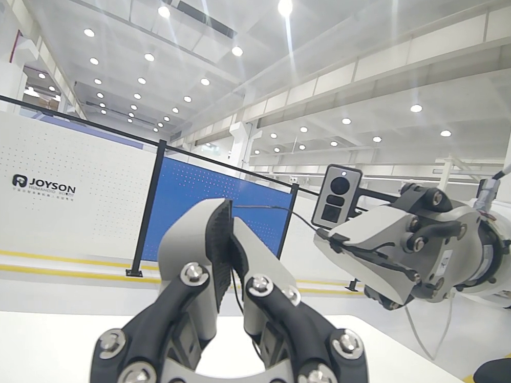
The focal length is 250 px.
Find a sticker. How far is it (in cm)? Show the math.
Position in the image: (446, 257)
Opposite edges: (437, 277), (449, 249)
Size in pixels = sqrt((449 - 437)^2 + (277 - 249)^2) = 30 px
Real size ≈ 1.9 cm
Depth = focal length * real size / size in pixels = 250 * 1.9 / 30 = 15.8 cm
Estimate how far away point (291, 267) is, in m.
2.87
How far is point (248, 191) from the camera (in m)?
2.45
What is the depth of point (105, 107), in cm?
683.0
